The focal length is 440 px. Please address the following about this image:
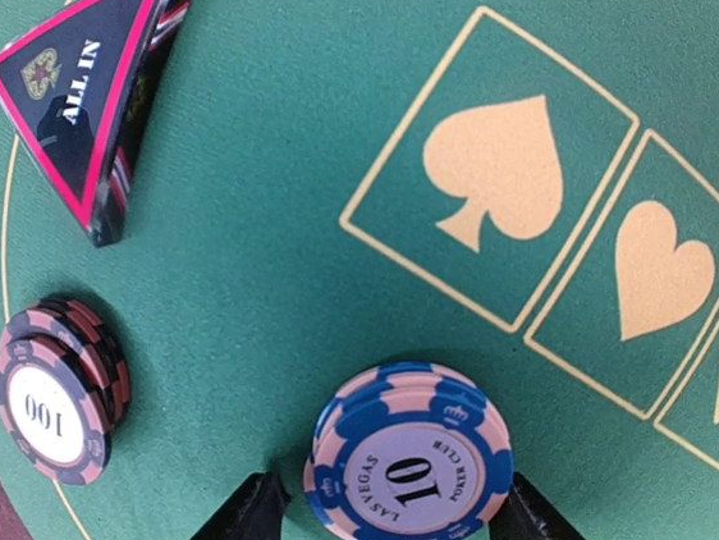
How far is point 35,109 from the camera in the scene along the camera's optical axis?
0.250ft

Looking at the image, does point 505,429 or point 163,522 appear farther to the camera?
point 163,522

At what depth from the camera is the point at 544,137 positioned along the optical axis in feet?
0.261

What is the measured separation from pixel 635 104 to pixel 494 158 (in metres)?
0.036

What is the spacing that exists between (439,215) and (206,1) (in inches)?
2.77

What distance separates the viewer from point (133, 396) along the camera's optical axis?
9.5 centimetres

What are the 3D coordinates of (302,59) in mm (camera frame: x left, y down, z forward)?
(12, -43, 81)

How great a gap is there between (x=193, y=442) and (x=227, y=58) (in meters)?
0.088

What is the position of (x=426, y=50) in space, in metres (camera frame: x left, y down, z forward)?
(-0.013, -0.044, 0.079)

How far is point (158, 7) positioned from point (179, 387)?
84 millimetres

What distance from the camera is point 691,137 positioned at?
7.6cm

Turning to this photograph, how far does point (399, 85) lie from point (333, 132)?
0.016 m

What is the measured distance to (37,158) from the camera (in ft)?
0.255

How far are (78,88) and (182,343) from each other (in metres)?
0.062

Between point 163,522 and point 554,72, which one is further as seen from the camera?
point 163,522

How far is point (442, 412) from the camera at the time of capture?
0.077 meters

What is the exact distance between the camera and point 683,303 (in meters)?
0.082

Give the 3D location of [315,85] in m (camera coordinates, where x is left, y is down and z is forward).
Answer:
(0.009, -0.037, 0.082)

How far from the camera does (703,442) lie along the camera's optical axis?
0.086 metres

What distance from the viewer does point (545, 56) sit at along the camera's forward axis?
0.253ft
